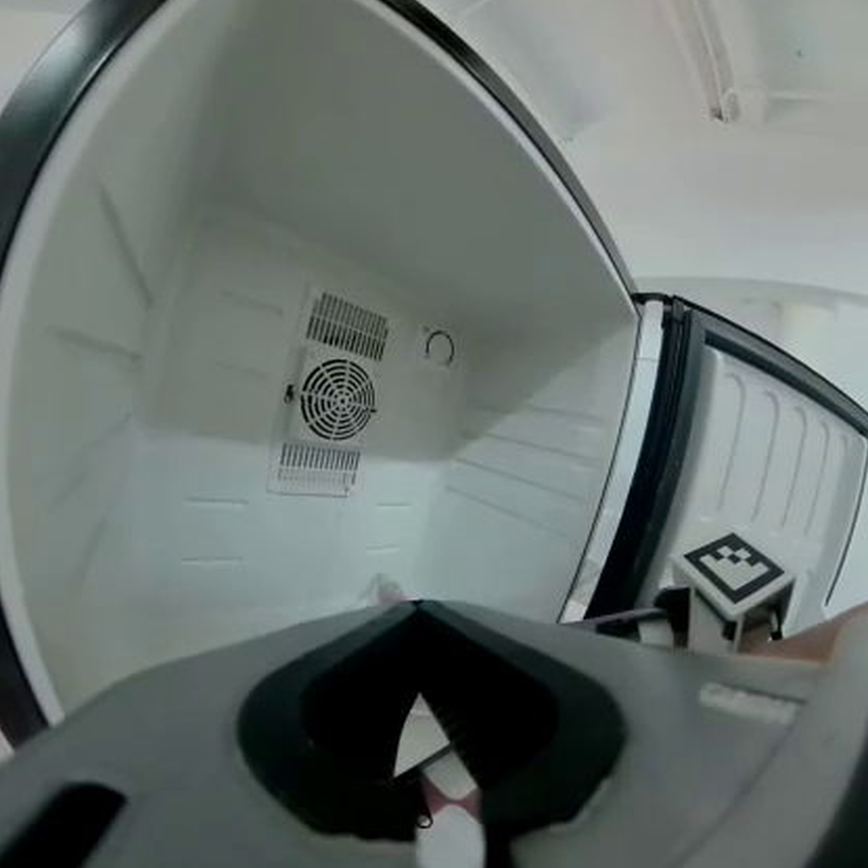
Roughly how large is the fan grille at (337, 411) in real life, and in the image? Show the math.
Physical span: about 8.2 cm
Edges: (337, 360), (337, 440)
Apparent span = 440 - 360 = 80 px
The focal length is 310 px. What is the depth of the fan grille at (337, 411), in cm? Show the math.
Depth = focal length * physical span / apparent span = 310 * 8.2 / 80 = 31.8 cm
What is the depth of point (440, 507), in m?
0.44
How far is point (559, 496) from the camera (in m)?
0.32
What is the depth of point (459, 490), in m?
0.42
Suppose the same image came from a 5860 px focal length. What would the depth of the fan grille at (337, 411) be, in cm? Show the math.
Depth = focal length * physical span / apparent span = 5860 * 8.2 / 80 = 600.6 cm
